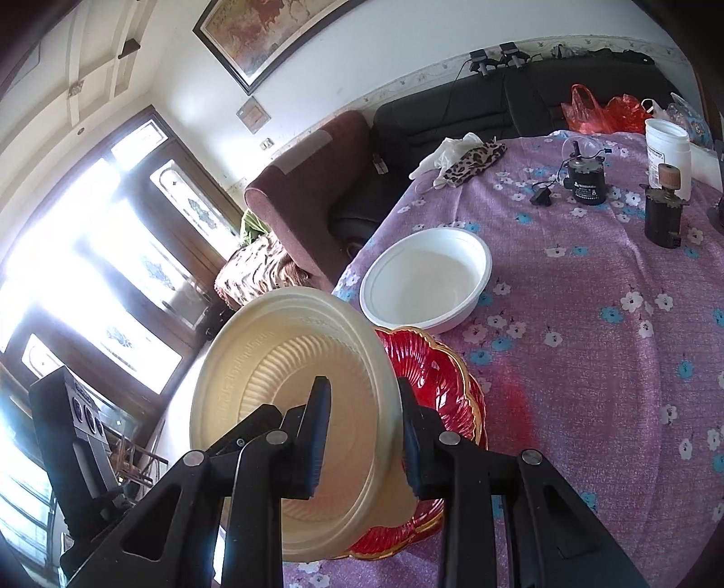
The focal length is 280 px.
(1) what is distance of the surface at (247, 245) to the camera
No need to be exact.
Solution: 2542 millimetres
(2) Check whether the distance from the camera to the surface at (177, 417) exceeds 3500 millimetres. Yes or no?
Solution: no
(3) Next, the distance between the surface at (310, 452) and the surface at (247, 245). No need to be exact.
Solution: 2775 millimetres
